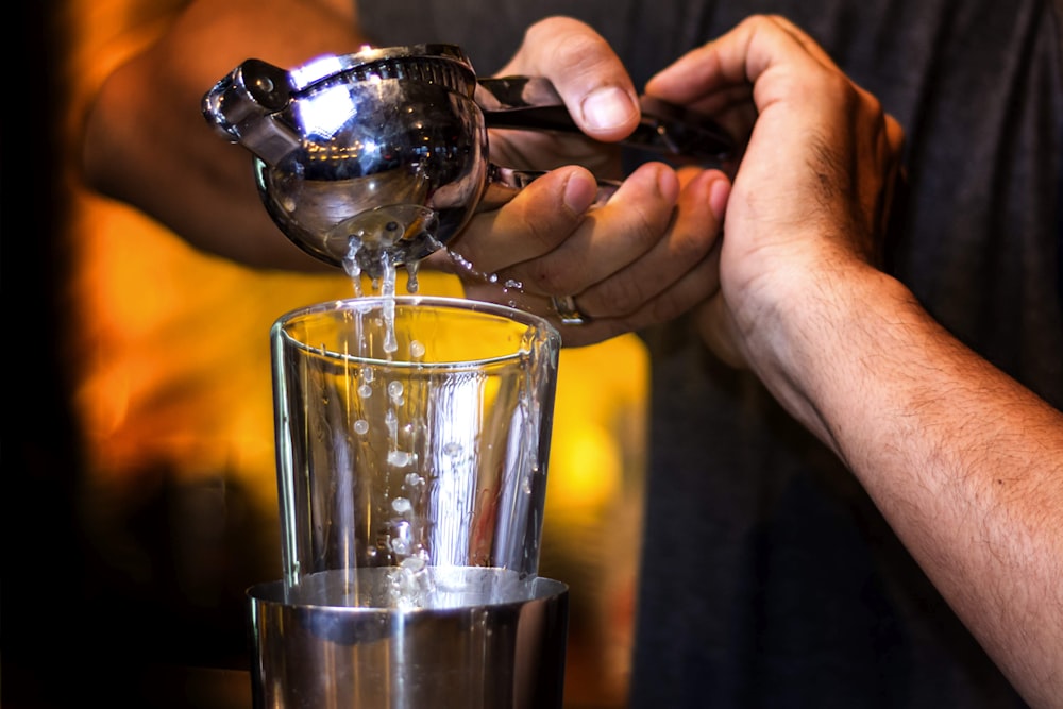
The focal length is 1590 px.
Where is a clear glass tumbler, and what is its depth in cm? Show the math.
Location: (411, 442)
Edges: (377, 604), (437, 298)
Size in pixels = sqrt((437 - 377)^2 + (604 - 298)^2) = 312 px
Real size ≈ 8.8 cm
Distance from the camera = focal length * real size / size in pixels = 1590 * 8.8 / 312 = 44.8 cm
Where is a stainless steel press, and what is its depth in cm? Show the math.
Location: (403, 147)
Edges: (229, 138), (726, 134)
Size in pixels = sqrt((726 - 229)^2 + (138 - 134)^2) = 497 px
Real size ≈ 14.8 cm
Distance from the camera = focal length * real size / size in pixels = 1590 * 14.8 / 497 = 47.3 cm
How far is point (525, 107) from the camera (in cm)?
57.0
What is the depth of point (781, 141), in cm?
62.3
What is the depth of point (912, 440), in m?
0.536
